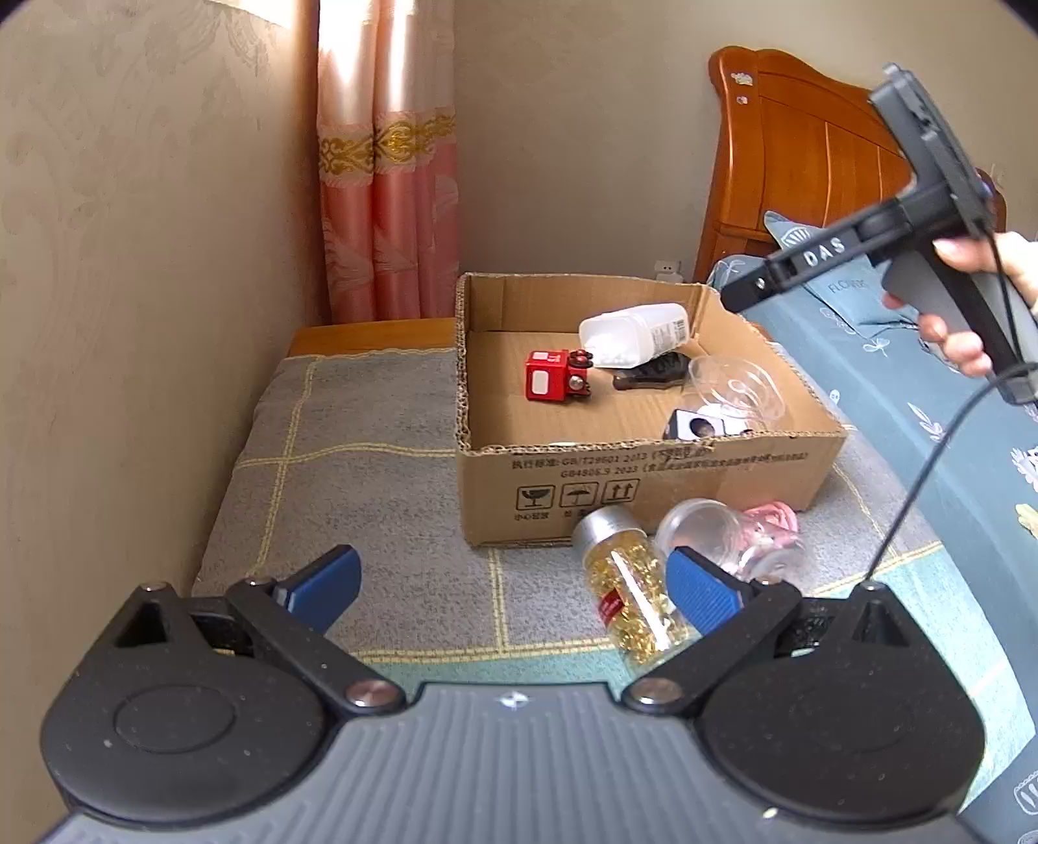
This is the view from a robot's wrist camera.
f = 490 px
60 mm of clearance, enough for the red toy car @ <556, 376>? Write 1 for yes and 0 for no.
1
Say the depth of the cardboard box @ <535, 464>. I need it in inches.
9.5 in
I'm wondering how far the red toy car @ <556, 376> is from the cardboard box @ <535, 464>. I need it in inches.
4.9 in
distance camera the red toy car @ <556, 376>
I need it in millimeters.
350 mm
